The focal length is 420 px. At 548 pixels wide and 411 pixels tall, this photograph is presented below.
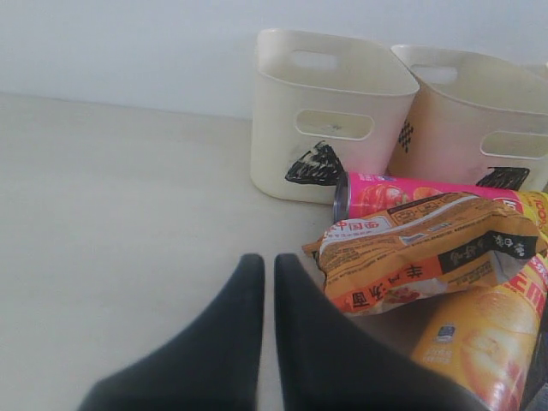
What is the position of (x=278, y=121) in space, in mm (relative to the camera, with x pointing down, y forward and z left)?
(-66, 426, -6)

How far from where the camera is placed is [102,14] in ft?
1.959

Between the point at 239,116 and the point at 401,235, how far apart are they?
1.454 ft

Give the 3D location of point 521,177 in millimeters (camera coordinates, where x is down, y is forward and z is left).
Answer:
(-9, 465, -272)

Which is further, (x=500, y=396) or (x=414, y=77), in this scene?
(x=414, y=77)

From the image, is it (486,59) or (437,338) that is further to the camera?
(486,59)

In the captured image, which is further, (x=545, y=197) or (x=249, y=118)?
(x=249, y=118)

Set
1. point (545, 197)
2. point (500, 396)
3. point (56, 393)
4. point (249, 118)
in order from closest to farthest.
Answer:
point (500, 396) → point (56, 393) → point (545, 197) → point (249, 118)

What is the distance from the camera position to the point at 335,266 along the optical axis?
29.1 cm

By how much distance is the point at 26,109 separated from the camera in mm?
617

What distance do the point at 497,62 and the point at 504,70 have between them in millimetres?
18

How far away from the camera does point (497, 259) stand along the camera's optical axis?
0.270m

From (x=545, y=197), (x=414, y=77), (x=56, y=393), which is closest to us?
(x=56, y=393)

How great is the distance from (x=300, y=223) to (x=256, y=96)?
0.469ft

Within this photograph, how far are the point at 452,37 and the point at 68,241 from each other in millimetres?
578

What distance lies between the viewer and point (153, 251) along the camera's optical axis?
1.297ft

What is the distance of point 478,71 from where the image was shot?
2.064 ft

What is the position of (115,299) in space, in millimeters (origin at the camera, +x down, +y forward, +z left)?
(92, 344, 127)

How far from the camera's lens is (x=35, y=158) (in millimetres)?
505

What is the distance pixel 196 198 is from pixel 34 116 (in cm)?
29.8

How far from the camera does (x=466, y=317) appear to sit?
0.291 m

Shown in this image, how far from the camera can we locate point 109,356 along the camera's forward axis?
0.302 metres

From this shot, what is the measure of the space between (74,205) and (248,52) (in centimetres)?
33.9
